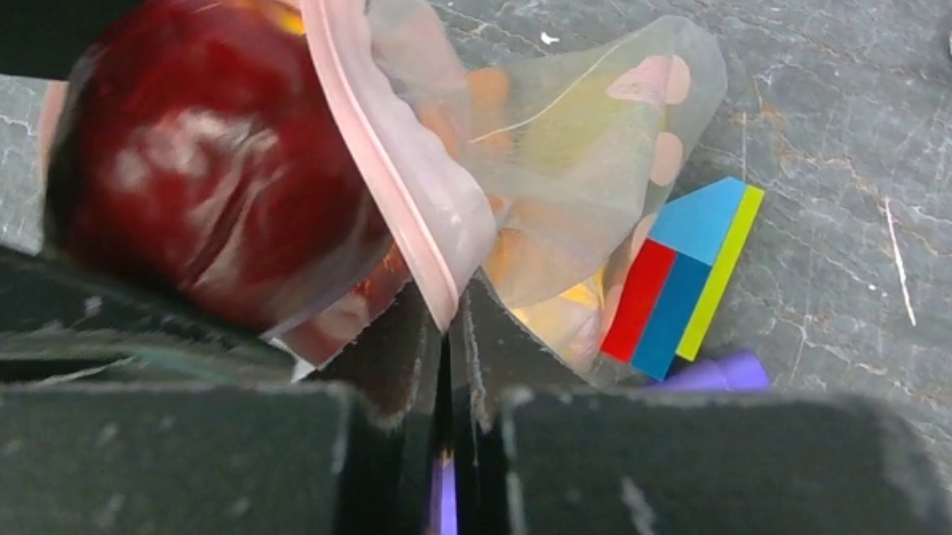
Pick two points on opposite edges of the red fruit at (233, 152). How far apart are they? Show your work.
True size: about 5.7 cm
Edge pixels: (179, 295), (289, 9)
Size in pixels = sqrt((289 - 179)^2 + (295 - 9)^2) = 306 px
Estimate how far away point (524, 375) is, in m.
0.082
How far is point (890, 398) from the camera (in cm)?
36.4
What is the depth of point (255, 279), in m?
0.126
